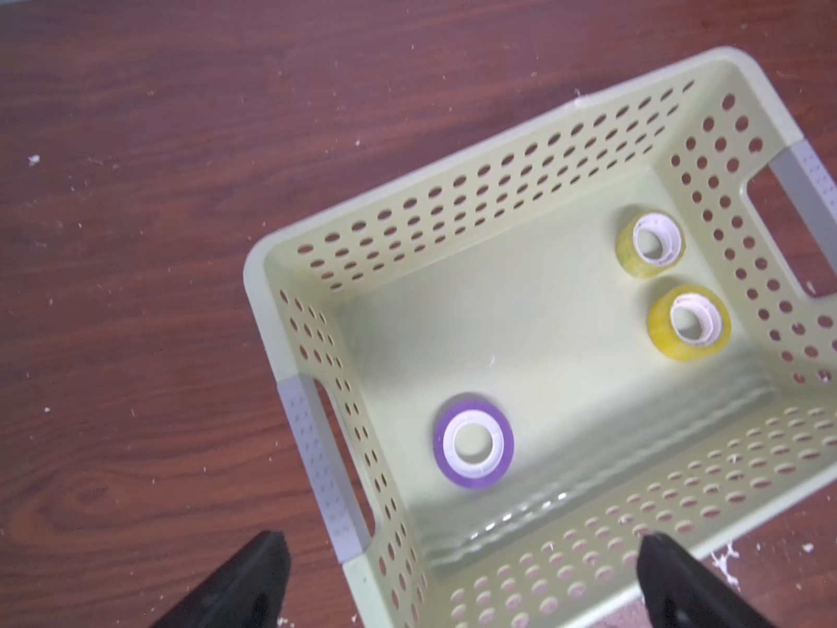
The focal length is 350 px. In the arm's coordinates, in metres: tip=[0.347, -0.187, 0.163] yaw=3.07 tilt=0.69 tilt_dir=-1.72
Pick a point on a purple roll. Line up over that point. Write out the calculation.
Purple roll: at (472, 474)
Spot straight below the gripper: (451, 468)
Gap right in the picture: about 0.014 m
Gap up in the picture: about -0.004 m
Picture right, in the arm's axes = (cos(yaw), sin(yaw)) = (cos(3.07), sin(3.07)) = (-0.997, 0.072)
Picture up, in the arm's axes = (-sin(yaw), cos(yaw)) = (-0.072, -0.997)
Move = gap right * picture right + gap up * picture up = 0.014 * (-0.997, 0.072) + (-0.004) * (-0.072, -0.997) = (-0.014, 0.005) m
Goal = tip + move = (0.347, -0.187) + (-0.014, 0.005) = (0.333, -0.182) m
Distance to move = sqrt((-0.014)^2 + 0.005^2) = 0.015 m
Lined up already (within 0.02 m)? 0.015 < 0.02, so yes
